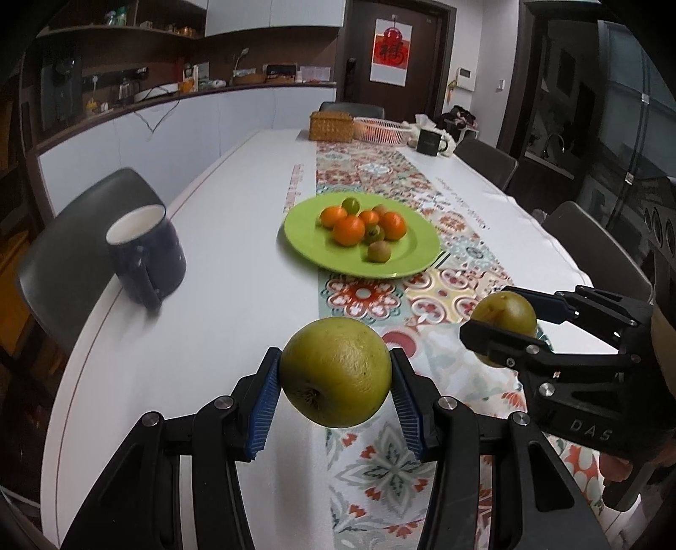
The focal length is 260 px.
- farther from camera: the surface at (440, 108) than the surface at (153, 292)?
= yes
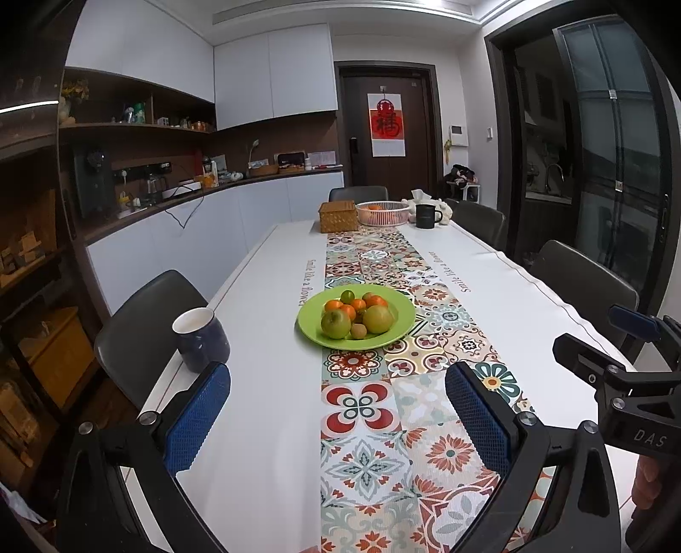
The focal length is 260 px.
- farther from camera: the surface at (422, 83) than the surface at (404, 217)?
= yes
